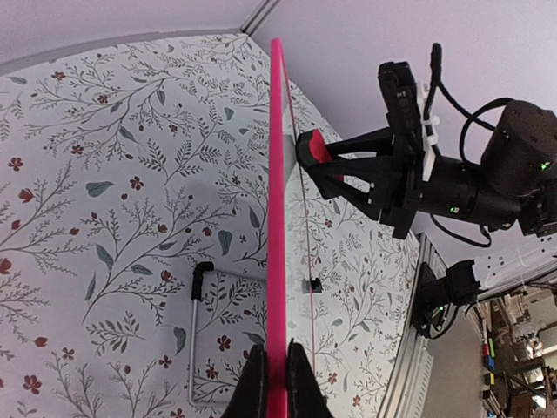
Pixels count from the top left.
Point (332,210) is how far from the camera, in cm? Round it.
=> 52 centimetres.
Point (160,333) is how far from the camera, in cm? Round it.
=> 25 centimetres.
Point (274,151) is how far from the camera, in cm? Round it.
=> 13 centimetres.
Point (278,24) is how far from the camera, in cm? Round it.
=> 67 centimetres.
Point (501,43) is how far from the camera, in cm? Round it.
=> 44 centimetres.
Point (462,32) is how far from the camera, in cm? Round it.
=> 48 centimetres.
